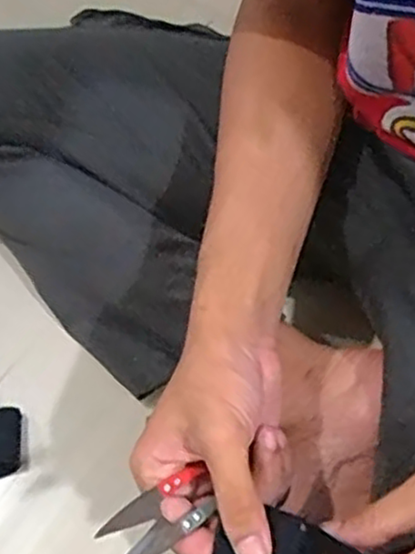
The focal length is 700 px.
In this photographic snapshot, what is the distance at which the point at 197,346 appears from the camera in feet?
1.302

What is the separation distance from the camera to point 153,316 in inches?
21.05

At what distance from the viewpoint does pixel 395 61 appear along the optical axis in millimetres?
363

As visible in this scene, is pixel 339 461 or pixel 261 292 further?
pixel 339 461

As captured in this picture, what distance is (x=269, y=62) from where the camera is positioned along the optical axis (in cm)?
43.8

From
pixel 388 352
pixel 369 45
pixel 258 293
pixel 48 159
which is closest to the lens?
pixel 369 45

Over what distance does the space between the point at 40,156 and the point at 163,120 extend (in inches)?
3.92

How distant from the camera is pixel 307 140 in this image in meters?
0.441

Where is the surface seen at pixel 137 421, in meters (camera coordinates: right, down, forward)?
(-0.055, 0.112, 0.557)

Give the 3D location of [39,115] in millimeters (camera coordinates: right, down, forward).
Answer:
(-132, -126, 535)

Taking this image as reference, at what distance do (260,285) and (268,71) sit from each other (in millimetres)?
137

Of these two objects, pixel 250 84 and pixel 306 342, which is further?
pixel 306 342

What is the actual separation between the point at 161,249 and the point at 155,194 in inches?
1.68

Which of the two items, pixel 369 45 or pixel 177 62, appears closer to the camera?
pixel 369 45

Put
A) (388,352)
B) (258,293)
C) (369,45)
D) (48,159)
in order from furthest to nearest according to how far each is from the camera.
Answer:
(48,159) > (388,352) > (258,293) > (369,45)

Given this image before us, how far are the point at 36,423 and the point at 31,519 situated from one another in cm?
6.9

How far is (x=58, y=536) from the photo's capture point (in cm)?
52.5

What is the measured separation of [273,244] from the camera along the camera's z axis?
432 millimetres

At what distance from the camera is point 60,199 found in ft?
1.731

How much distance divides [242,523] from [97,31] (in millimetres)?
393

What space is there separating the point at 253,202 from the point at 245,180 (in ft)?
0.049

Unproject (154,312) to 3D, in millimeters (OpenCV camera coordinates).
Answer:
(-41, 27, 534)

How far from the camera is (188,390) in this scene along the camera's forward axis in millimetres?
382
